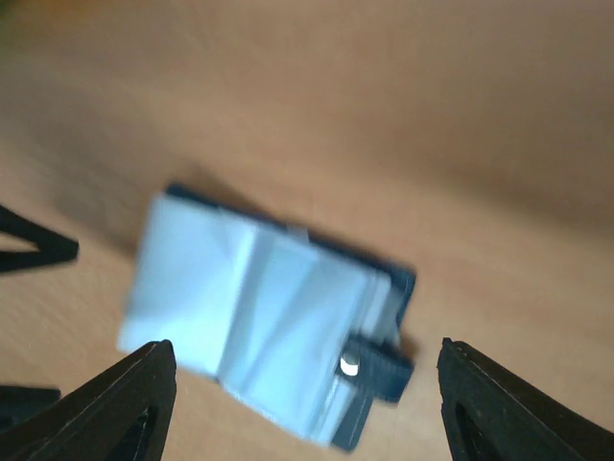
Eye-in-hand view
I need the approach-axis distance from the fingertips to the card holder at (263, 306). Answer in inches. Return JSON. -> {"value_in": 3.7}
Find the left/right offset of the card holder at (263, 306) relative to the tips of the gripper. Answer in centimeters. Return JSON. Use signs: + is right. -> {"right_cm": -2.3}
